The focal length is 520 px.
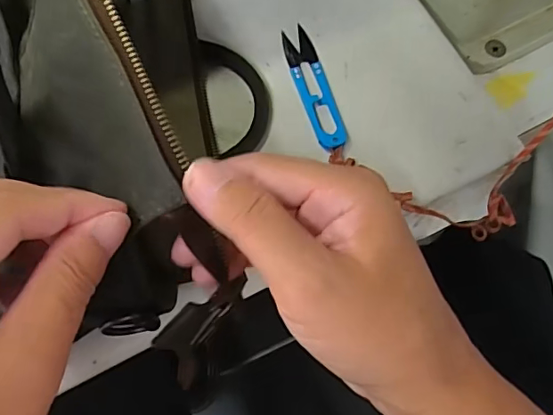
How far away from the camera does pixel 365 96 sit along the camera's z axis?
356 mm

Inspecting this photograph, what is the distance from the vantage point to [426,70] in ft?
1.17

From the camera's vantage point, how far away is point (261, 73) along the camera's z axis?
0.36m

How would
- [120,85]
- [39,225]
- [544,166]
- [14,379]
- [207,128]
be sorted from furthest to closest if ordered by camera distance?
1. [544,166]
2. [207,128]
3. [120,85]
4. [39,225]
5. [14,379]

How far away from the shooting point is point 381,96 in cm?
35.4

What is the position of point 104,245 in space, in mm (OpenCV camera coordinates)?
(-65, 14, 194)

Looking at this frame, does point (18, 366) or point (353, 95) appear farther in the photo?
point (353, 95)

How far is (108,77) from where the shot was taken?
0.21 meters

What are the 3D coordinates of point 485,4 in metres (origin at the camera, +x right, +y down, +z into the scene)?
(0.140, -0.136, 0.345)

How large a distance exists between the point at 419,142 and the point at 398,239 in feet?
0.52

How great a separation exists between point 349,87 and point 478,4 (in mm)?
100

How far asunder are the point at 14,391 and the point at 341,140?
9.24 inches

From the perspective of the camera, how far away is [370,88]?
0.36 meters

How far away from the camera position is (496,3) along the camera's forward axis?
13.60 inches

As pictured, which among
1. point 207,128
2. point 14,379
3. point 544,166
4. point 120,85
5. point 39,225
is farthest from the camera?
point 544,166

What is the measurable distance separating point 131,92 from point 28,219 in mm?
67

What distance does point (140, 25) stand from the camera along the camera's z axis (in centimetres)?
35.5

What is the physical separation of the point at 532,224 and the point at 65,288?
0.61 m

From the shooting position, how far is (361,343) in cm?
18.6

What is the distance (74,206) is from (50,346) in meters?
0.05

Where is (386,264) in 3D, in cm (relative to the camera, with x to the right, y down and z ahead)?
(4.1, 2.1, 19.0)

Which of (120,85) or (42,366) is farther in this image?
(120,85)

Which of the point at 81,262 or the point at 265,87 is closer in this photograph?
the point at 81,262
